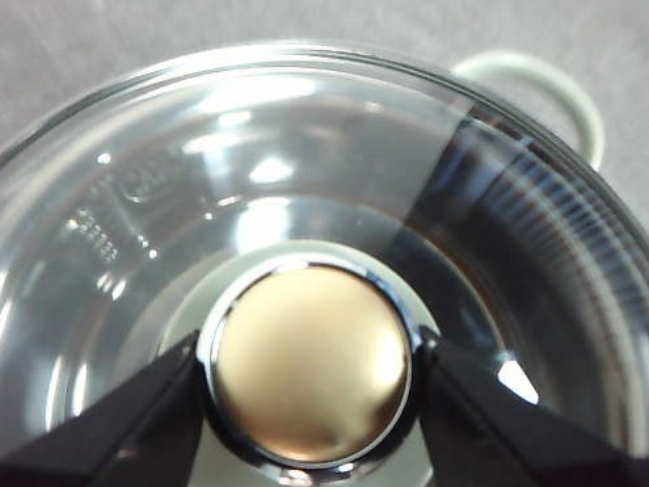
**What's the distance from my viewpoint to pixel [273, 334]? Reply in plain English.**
It's about 10.9 cm away.

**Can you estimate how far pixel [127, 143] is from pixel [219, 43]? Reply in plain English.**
The distance is about 21.8 cm.

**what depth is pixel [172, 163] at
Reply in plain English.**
20.0 cm from the camera.

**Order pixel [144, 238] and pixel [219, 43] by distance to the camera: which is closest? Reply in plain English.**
Looks like pixel [144, 238].

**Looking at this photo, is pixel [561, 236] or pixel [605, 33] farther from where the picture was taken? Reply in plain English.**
That would be pixel [605, 33].

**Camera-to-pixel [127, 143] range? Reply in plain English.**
About 19.1 cm.

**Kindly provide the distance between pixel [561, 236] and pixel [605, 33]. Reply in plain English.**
~29.1 cm

